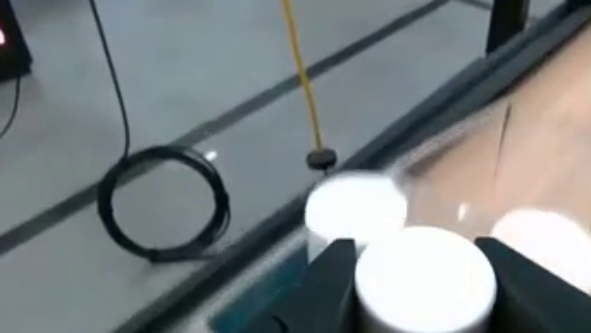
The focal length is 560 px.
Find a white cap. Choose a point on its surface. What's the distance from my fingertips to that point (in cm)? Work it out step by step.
Where the fingertips would meet: pixel (411, 258), depth ≈ 11.0 cm
White cap: pixel (426, 278), depth ≈ 8.7 cm
Ahead = object depth − fingertip depth = 8.7 − 11.0 = -2.3 cm
Right of the fingertips ≈ 0.0 cm
Down from the fingertips ≈ -0.1 cm
Straight-line distance = √(ahead² + right² + down²) = √((-2.3)² + 0.0² + (-0.1)²) = 2.3 cm
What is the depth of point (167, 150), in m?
1.24
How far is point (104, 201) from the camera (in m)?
1.22
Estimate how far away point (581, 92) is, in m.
0.34
